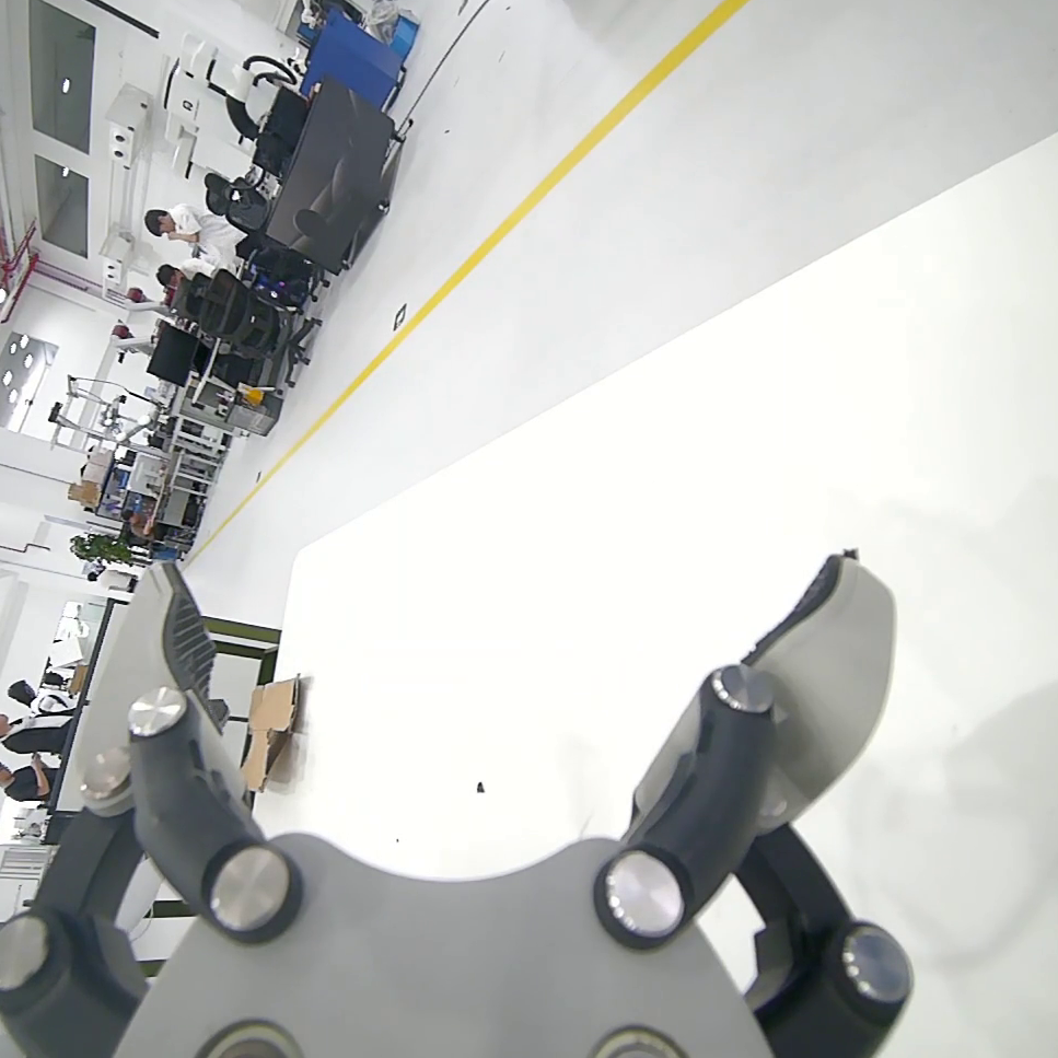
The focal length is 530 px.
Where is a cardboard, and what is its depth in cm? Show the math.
Pixel: (274, 702)
Opposite edges: (260, 790), (277, 682)
Span in the image = sqrt((277 - 260)^2 + (790 - 682)^2) = 109 px
True span: about 14.8 cm
Distance = focal length * true span / span in the image = 530 * 14.8 / 109 = 72.0 cm
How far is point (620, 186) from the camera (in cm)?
141.7
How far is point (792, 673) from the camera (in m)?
0.075
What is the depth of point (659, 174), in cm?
131.0
